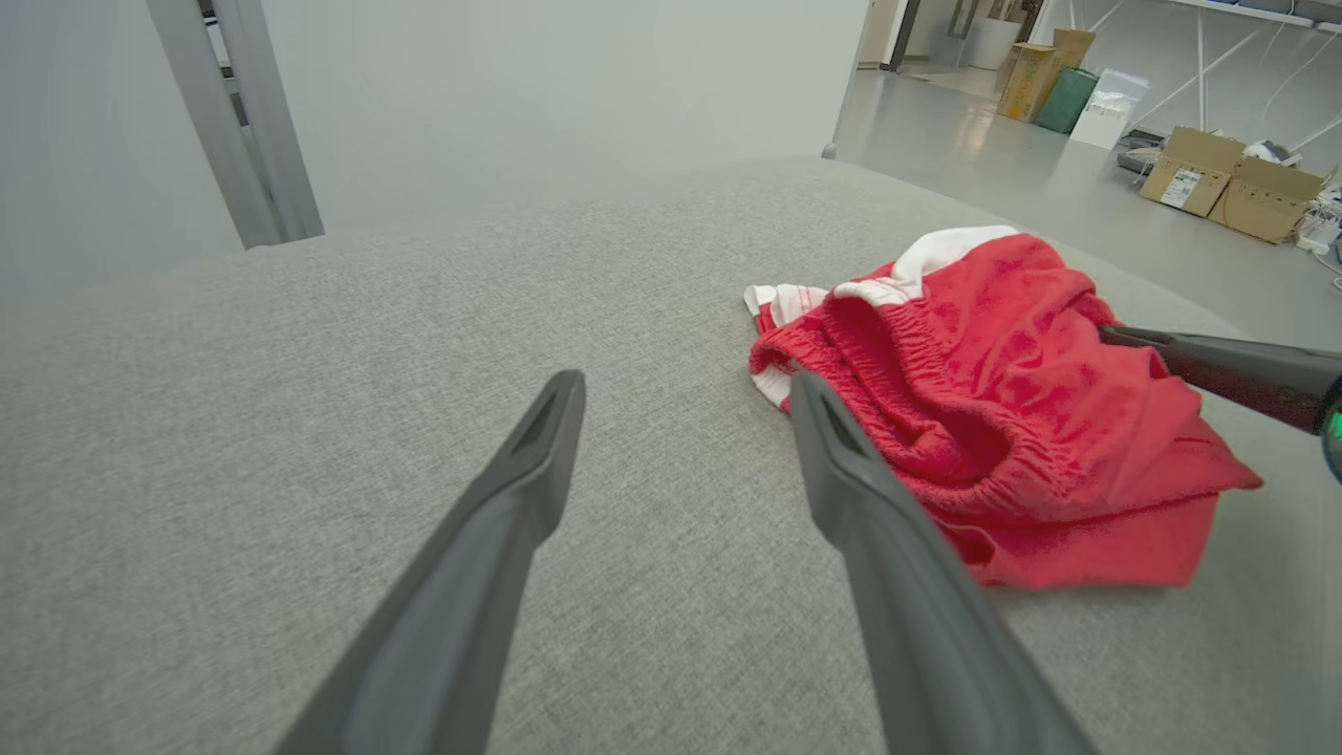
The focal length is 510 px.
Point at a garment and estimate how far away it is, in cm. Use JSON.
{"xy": [1007, 397], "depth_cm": 17.9}
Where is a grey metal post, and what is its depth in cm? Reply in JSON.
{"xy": [242, 126], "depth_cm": 45.5}
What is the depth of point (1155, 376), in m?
0.19
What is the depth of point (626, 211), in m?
0.36
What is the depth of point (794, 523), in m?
0.17
